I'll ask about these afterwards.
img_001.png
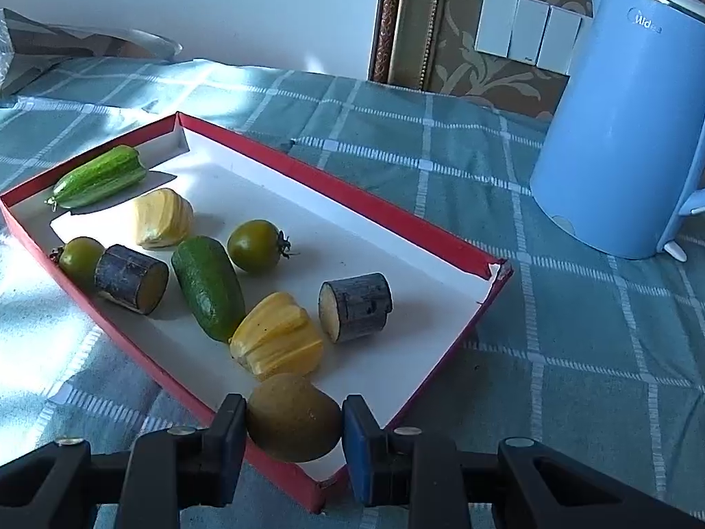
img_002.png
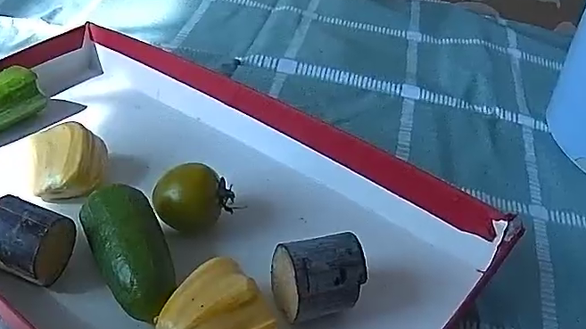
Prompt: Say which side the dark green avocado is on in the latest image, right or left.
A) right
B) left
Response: B)

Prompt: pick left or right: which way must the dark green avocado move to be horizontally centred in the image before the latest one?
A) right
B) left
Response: A)

